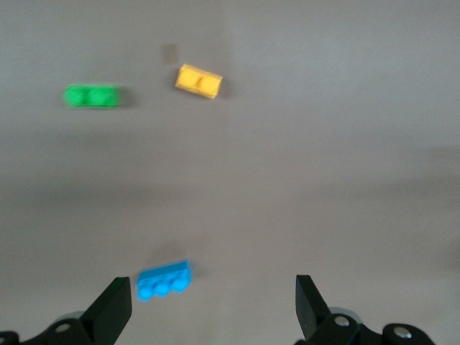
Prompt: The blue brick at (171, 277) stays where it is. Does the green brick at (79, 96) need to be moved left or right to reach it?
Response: right

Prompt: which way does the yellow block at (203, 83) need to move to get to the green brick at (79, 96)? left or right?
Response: left

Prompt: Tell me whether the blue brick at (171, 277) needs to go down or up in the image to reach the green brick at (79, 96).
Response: up

